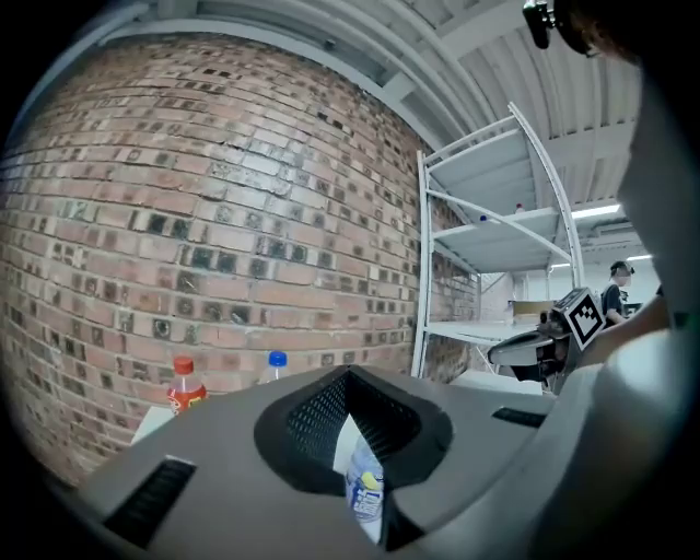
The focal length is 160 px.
[INFO] camera-to-pixel [264, 251] distance: 414 mm
[INFO] pixel [218, 293] vs pixel [434, 368] nearer: pixel [218, 293]
[INFO] range pixel [434, 368] to pixel [380, 143]: 1288 mm
[INFO] pixel [380, 143] farther than pixel [240, 252] by: 342 mm
